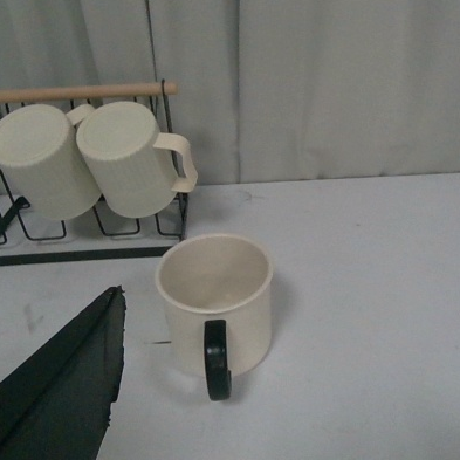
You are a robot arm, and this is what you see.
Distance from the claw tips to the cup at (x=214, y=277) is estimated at 34.2 cm.
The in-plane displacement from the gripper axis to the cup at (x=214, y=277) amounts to 4.9 cm left and 22.2 cm down.
